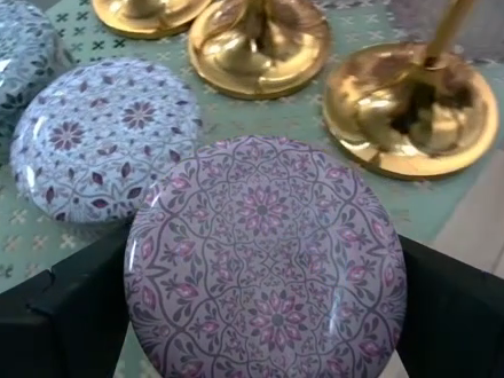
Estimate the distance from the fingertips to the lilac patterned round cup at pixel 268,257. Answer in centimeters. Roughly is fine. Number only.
3
